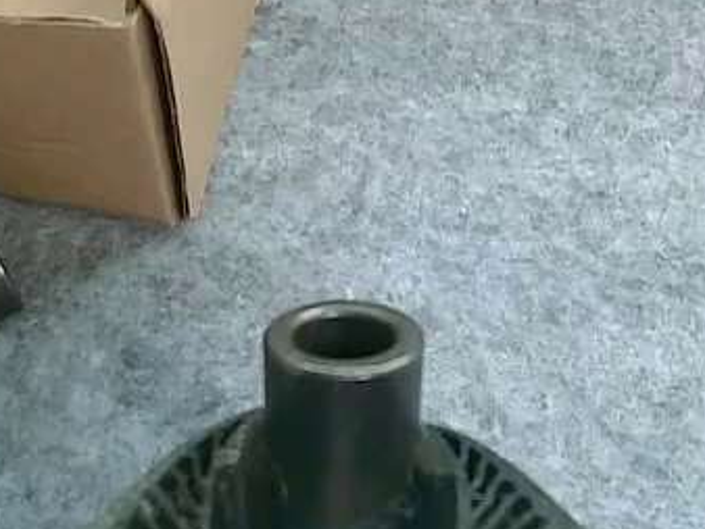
Need to know if the black sleeve located at (338, 423) is further from the camera than pixel (107, 486). Reply YES or NO.
=> NO
Which of pixel (522, 490) and pixel (247, 232) is the camera farther from?
=> pixel (247, 232)
which of pixel (205, 275) and pixel (401, 384) does the camera see from farther away
=> pixel (205, 275)
What's the distance between the black sleeve located at (338, 423) and pixel (205, 275)? (Unit: inches)
=> 3.8
Let me know the depth of pixel (144, 282). (Unit: inches)
=> 7.6
I'd like the distance from the camera to pixel (197, 82). (Unit: inches)
=> 7.0
